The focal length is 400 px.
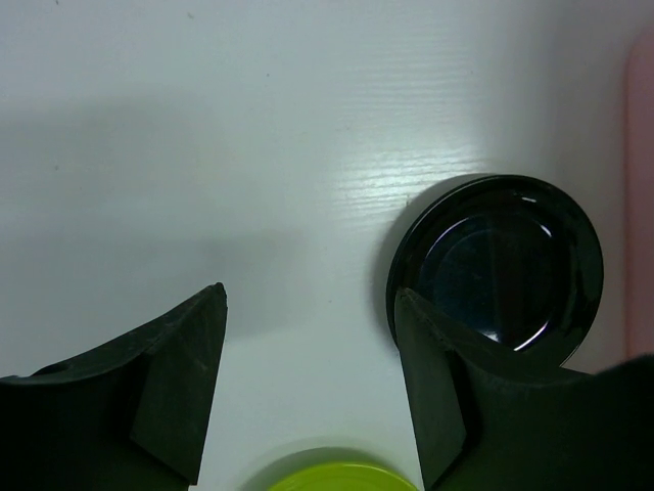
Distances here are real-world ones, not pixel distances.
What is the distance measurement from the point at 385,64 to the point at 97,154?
0.576 feet

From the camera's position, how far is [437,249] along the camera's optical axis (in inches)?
10.04

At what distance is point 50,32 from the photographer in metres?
0.213

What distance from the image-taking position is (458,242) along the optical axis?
0.258 metres

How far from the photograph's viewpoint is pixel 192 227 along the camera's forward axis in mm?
241

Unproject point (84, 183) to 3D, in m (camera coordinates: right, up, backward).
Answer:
(-0.142, 0.036, -0.229)

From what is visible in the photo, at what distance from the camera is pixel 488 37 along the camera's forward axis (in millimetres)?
242

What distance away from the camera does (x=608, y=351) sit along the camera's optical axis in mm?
295

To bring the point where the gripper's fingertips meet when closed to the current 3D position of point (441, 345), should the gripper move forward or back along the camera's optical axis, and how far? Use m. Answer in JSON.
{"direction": "back", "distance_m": 0.058}

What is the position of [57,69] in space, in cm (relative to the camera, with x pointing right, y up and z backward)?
(-14.9, 9.7, -21.7)

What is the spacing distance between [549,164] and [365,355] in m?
0.176

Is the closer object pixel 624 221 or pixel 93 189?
pixel 93 189

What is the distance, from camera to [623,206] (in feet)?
0.898

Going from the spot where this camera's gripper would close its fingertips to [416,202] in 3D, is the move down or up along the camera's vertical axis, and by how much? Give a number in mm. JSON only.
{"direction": "up", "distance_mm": 46}

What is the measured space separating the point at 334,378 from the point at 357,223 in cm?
10.7

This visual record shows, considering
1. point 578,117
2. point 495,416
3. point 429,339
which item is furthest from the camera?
point 578,117

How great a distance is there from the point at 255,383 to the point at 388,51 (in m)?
0.225

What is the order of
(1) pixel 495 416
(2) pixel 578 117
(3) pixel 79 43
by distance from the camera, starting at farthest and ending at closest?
(2) pixel 578 117 > (3) pixel 79 43 > (1) pixel 495 416

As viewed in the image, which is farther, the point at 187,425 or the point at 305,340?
the point at 305,340

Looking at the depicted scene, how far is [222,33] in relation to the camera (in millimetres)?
223

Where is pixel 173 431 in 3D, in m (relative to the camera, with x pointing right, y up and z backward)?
(-0.038, -0.045, -0.096)

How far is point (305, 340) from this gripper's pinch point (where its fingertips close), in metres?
0.123

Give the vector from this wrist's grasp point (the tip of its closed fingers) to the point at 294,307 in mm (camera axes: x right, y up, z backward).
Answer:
(-17, -21, -110)

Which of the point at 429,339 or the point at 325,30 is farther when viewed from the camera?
the point at 325,30

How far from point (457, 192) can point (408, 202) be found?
3.1 cm

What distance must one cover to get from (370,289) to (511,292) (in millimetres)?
97

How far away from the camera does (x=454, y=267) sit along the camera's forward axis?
262 millimetres
